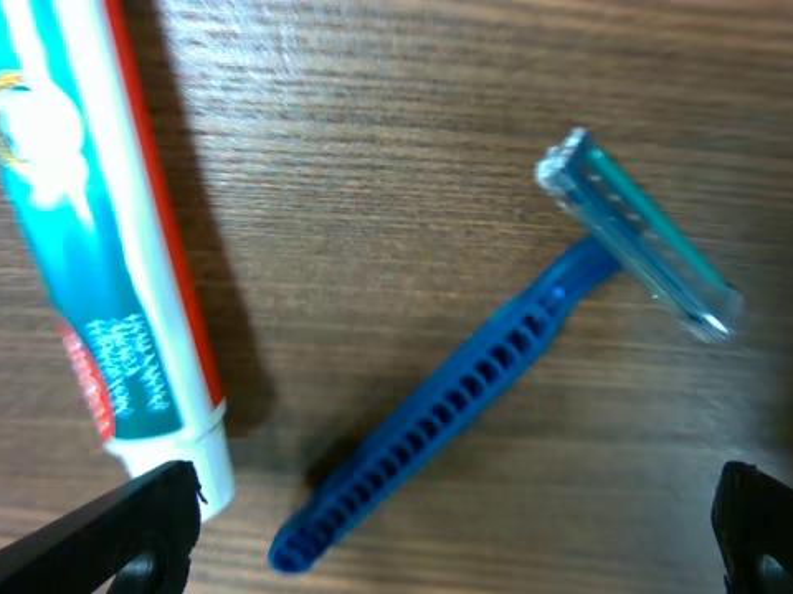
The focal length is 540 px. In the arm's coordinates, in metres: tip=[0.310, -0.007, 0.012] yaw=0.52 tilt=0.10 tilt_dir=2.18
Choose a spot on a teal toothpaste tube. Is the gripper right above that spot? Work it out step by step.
Teal toothpaste tube: pixel (42, 50)
Spot straight below the gripper: (456, 437)
Error right in the image ≈ -0.061 m
Error up in the image ≈ 0.071 m
Image right, in the arm's axes = (cos(yaw), sin(yaw)) = (cos(0.52), sin(0.52)) = (0.868, 0.497)
Image up, in the arm's axes = (-sin(yaw), cos(yaw)) = (-0.497, 0.868)
Move = error right × image right + error up × image up = -0.061 × (0.868, 0.497) + 0.071 × (-0.497, 0.868) = (-0.088, 0.031) m
Target = tip + move = (0.310, -0.007) + (-0.088, 0.031) = (0.222, 0.024) m
Length of the move = √((-0.088)² + 0.031²) = 0.093 m
Lined up (within 0.02 m)? 0.093 ≥ 0.02, so no
